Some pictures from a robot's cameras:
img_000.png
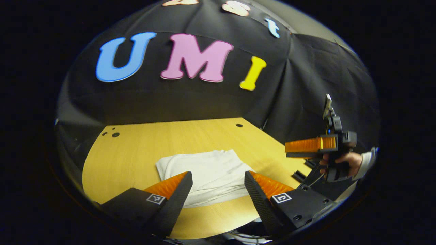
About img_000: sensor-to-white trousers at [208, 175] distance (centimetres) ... 33.6
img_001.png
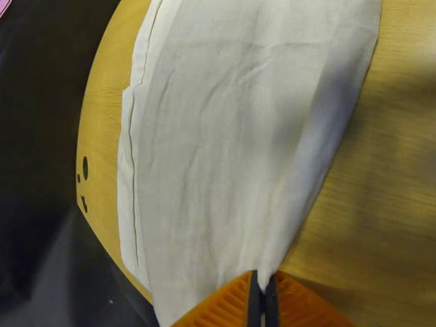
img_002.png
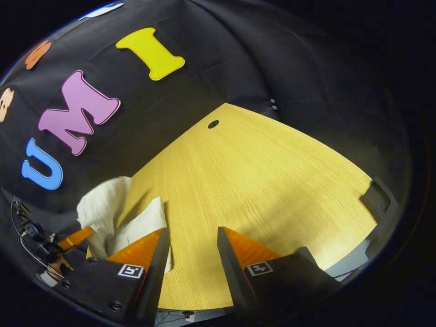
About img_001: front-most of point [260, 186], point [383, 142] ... point [383, 142]
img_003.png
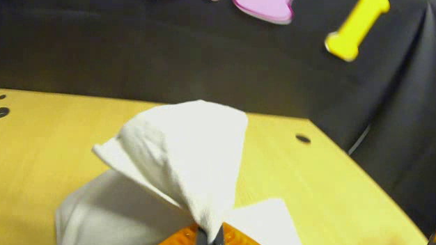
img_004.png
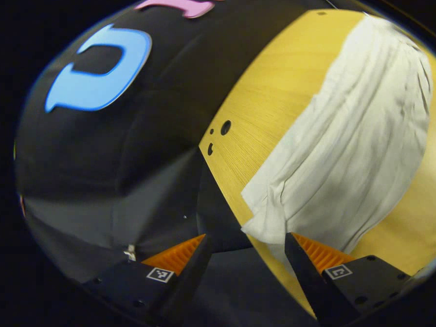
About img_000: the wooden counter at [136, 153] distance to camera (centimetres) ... 37.5
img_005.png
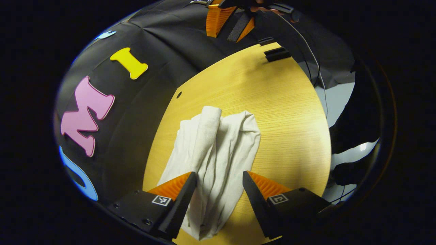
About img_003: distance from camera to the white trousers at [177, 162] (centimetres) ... 12.9
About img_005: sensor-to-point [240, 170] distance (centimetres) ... 15.5
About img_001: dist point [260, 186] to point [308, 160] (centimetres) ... 3.9
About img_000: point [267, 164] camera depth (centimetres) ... 44.6
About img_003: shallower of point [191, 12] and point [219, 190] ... point [219, 190]
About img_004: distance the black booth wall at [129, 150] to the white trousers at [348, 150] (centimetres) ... 54.4
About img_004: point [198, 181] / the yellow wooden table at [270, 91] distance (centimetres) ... 43.4
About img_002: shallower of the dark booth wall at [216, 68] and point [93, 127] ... point [93, 127]
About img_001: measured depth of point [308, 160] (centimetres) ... 11.5
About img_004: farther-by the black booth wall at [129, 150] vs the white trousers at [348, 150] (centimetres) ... 28.5
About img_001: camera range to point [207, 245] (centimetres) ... 17.7
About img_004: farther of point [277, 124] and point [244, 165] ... point [244, 165]
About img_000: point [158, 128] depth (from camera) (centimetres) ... 59.4
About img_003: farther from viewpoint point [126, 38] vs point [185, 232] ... point [126, 38]
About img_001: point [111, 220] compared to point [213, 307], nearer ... point [213, 307]
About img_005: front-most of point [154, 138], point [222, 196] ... point [222, 196]
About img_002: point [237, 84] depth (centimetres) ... 64.0
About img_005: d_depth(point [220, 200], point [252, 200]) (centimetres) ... 6.1
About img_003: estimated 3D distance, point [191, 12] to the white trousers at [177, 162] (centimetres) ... 39.3
